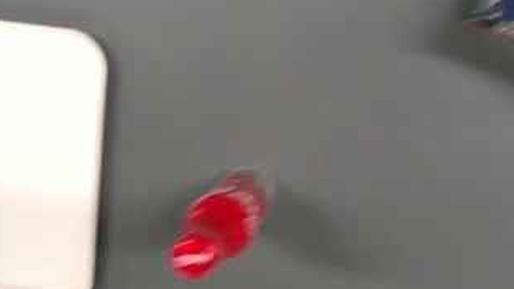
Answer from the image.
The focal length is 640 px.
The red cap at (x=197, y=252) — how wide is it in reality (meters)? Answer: Roughly 0.033 meters.
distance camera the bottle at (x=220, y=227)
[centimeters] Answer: About 45.4 centimeters.
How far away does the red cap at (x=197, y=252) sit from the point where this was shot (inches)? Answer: 16.3 inches, roughly.
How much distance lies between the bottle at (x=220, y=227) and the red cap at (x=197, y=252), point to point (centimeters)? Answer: Straight line: 4.2 centimeters.
